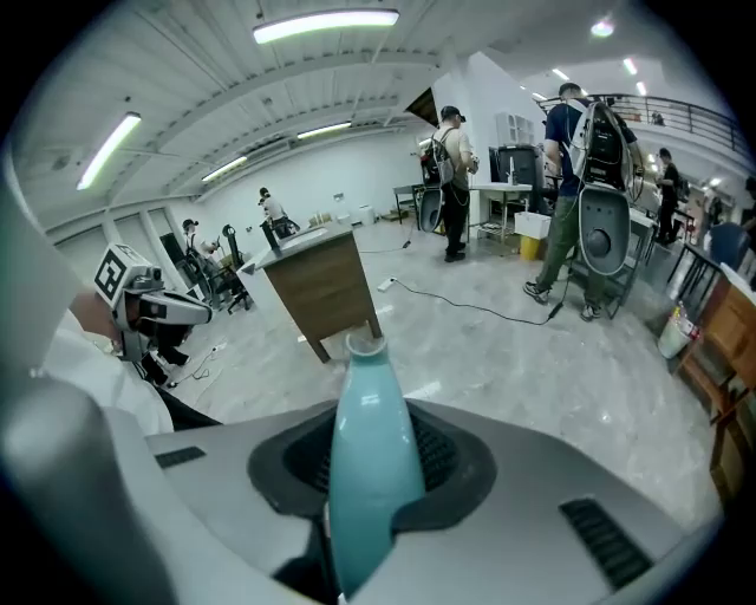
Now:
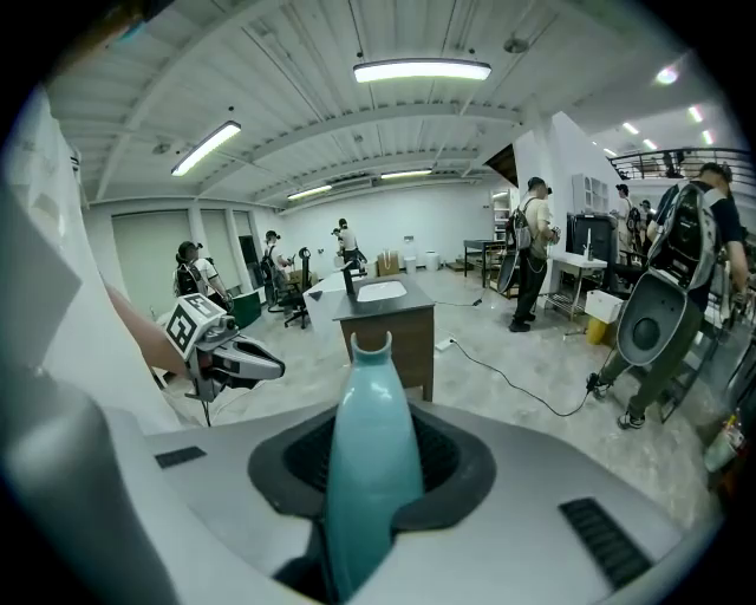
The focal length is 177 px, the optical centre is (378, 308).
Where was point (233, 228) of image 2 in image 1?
[152, 230]
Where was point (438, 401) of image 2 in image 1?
[389, 334]
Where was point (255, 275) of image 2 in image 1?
[187, 274]
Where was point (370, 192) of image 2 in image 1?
[289, 155]
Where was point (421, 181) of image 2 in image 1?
[341, 135]
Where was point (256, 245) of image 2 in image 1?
[179, 241]
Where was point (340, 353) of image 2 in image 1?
[286, 318]
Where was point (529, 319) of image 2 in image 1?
[461, 247]
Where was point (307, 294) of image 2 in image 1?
[241, 271]
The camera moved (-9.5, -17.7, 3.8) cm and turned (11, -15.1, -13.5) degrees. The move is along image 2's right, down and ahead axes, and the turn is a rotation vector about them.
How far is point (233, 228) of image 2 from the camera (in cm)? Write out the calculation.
Same point in image 1: (152, 230)
Lens distortion: too large to triangulate
Estimated depth: about 296.3 cm
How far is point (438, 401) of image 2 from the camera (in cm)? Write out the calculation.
Same point in image 1: (389, 334)
Lens distortion: too large to triangulate
Estimated depth: about 110.2 cm
